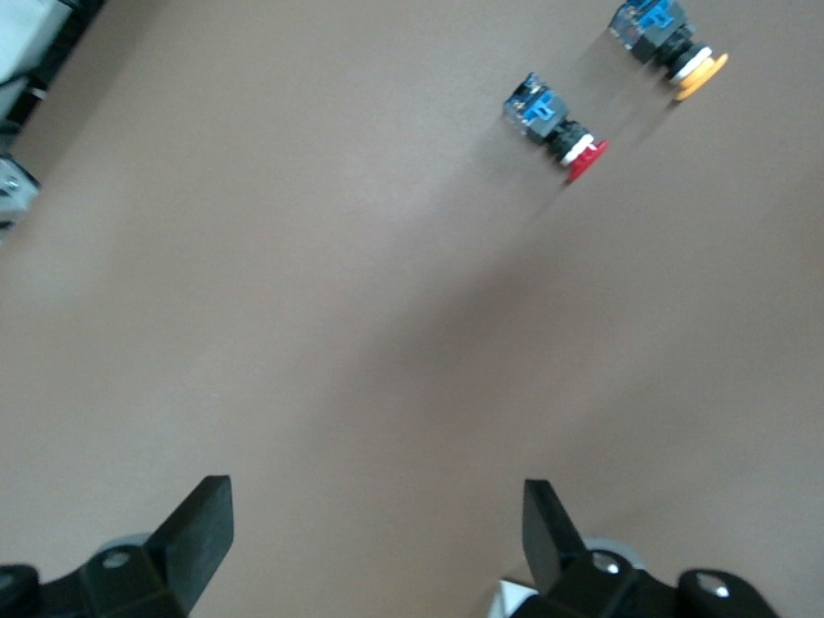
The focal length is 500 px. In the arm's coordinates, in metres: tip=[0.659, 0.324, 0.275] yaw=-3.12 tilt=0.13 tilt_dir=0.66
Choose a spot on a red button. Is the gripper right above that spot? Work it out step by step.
Red button: pixel (559, 128)
Going straight down, the gripper lands at: (433, 317)
Gap right in the image ≈ 0.096 m
Gap up in the image ≈ 0.150 m
Image right, in the arm's axes = (cos(yaw), sin(yaw)) = (cos(-3.12), sin(-3.12)) = (-1.000, -0.022)
Image up, in the arm's axes = (-sin(yaw), cos(yaw)) = (0.022, -1.000)
Move = gap right · image right + gap up · image up = 0.096 · (-1.000, -0.022) + 0.150 · (0.022, -1.000) = (-0.093, -0.152) m
Goal = tip + move = (0.659, 0.324) + (-0.093, -0.152) = (0.566, 0.172) m
Length of the move = √((-0.093)² + (-0.152)²) = 0.178 m
Lined up (within 0.02 m)? 0.178 ≥ 0.02, so no
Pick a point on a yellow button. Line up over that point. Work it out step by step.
Yellow button: pixel (670, 45)
Going straight down, the gripper lands at: (433, 317)
Gap right in the image ≈ 0.170 m
Gap up in the image ≈ 0.203 m
Image right, in the arm's axes = (cos(yaw), sin(yaw)) = (cos(-3.12), sin(-3.12)) = (-1.000, -0.022)
Image up, in the arm's axes = (-sin(yaw), cos(yaw)) = (0.022, -1.000)
Move = gap right · image right + gap up · image up = 0.170 · (-1.000, -0.022) + 0.203 · (0.022, -1.000) = (-0.166, -0.207) m
Goal = tip + move = (0.659, 0.324) + (-0.166, -0.207) = (0.493, 0.117) m
Length of the move = √((-0.166)² + (-0.207)²) = 0.265 m
Lined up to begin with (within 0.02 m)? 0.265 ≥ 0.02, so no
